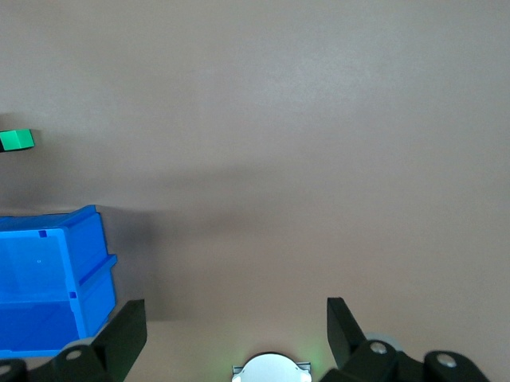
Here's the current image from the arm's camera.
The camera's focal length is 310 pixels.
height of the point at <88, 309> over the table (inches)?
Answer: 4.8
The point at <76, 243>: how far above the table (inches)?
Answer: 4.0
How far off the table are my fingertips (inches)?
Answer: 18.5
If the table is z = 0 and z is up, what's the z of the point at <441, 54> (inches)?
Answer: 0.0
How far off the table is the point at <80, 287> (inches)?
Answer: 5.4
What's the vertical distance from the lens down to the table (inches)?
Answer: 24.2
